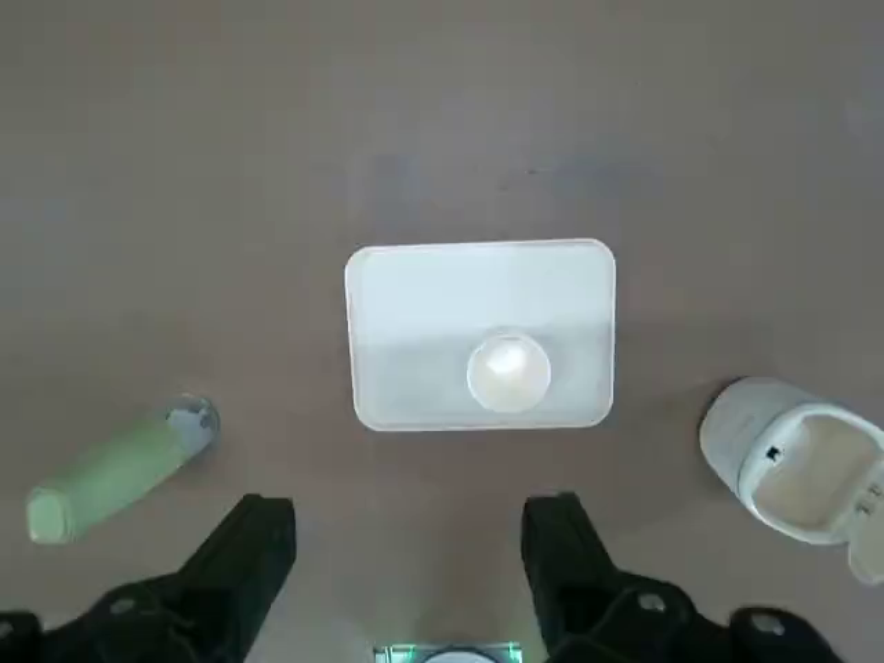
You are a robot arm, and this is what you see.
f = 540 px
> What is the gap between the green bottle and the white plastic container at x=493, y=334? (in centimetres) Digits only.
17.2
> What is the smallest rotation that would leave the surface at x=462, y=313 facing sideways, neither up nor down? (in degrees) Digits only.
90
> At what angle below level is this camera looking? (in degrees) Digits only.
79
